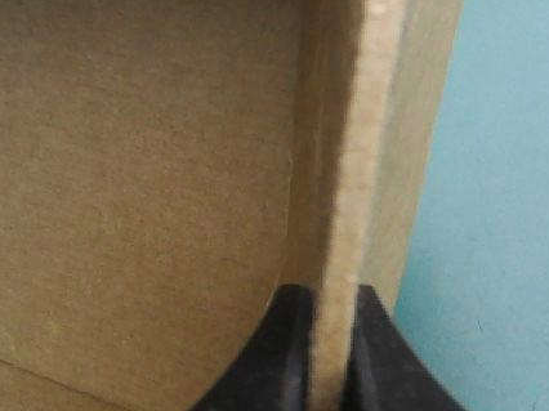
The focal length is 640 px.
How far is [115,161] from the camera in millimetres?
219

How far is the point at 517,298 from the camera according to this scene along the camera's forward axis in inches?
15.97

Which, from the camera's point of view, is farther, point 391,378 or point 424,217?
point 424,217

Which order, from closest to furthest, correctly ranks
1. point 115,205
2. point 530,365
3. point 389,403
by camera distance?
point 389,403, point 115,205, point 530,365

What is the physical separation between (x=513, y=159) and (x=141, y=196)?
0.31 m

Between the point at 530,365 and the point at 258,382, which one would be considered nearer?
the point at 258,382

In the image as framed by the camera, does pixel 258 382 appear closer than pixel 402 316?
Yes

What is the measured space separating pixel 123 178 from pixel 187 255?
1.34 inches

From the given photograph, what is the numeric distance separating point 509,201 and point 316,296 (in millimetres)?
360

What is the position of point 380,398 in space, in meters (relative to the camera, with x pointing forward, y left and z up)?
(0.082, -0.014, -0.024)

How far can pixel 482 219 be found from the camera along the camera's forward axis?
16.83 inches

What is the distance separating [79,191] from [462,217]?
0.28 m

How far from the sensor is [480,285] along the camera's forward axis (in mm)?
413

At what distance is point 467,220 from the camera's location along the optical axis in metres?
0.43

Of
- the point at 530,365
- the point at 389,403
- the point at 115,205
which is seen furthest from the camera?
the point at 530,365

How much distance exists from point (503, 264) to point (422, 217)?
0.06m

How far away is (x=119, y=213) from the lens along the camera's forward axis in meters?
0.23

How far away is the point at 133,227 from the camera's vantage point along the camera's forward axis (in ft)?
0.74

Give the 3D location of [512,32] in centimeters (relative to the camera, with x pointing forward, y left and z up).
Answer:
(48.0, -18.5, 13.4)

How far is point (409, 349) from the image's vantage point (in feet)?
0.31

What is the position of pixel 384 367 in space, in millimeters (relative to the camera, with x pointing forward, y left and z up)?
(89, -15, -22)

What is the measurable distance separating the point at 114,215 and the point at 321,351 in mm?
141

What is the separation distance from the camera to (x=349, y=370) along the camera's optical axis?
0.10 m
